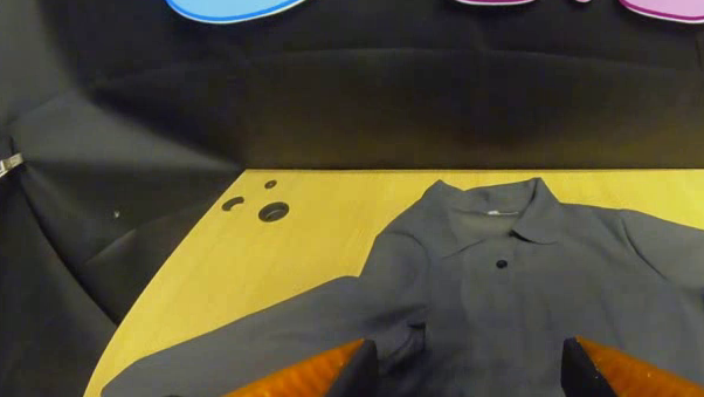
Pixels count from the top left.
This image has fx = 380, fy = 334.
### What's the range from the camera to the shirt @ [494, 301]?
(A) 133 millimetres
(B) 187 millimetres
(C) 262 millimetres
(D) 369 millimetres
D

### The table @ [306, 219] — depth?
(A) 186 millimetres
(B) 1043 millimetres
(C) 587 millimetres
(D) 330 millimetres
C

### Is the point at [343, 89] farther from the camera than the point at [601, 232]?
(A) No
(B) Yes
B

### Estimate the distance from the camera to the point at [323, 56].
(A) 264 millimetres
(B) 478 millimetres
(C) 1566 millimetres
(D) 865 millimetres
B

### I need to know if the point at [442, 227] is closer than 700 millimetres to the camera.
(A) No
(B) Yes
B

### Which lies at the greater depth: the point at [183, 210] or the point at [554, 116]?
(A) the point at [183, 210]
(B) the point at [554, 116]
A

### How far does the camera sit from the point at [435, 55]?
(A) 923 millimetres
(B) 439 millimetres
B

